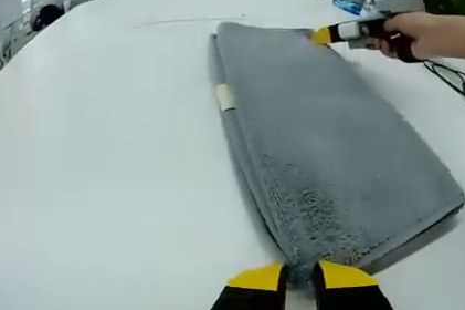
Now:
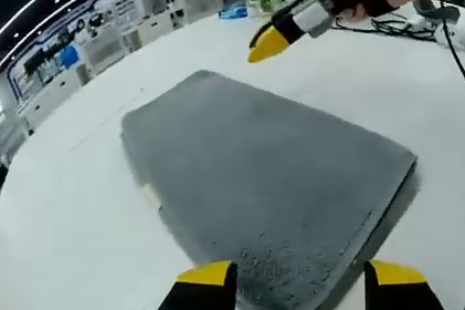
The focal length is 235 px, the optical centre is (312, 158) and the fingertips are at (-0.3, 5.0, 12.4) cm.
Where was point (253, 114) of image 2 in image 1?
[341, 88]
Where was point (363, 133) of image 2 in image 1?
[430, 156]
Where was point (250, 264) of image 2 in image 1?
[307, 203]
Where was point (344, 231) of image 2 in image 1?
[396, 220]
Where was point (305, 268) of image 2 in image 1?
[354, 234]
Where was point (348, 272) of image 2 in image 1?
[383, 258]
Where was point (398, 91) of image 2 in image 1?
[464, 147]
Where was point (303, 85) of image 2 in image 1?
[397, 96]
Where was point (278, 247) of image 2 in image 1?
[342, 203]
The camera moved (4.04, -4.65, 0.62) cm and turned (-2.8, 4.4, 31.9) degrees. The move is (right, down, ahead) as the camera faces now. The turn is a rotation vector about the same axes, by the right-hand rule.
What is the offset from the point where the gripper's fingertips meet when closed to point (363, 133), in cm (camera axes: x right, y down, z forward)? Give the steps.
Match in image 1: (430, 156)
Lens distortion: too large to triangulate
Estimated depth ≈ 21.3 cm
Right of the camera = (x − centre x) × depth / focal length = (363 − 312) × 21.3 / 235 = 4.6 cm
Down from the camera = (y − centre y) × depth / focal length = (133 − 158) × 21.3 / 235 = -2.3 cm
From the fingertips = (right, down, depth) − fingertips = (4.6, -2.3, 21.3) − (-0.3, 5.0, 12.4) = (4.9, -7.3, 8.9) cm
Between the fingers? no
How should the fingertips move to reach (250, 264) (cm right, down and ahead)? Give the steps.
Match in image 1: (307, 203)
Lens distortion: too large to triangulate
Estimated depth ≈ 13.7 cm
Right of the camera ≈ -4.0 cm
Down from the camera ≈ 6.8 cm
From the fingertips = (right, down, depth) − fingertips = (-4.0, 6.8, 13.7) − (-0.3, 5.0, 12.4) = (-3.7, 1.8, 1.3) cm
Between the fingers? maybe
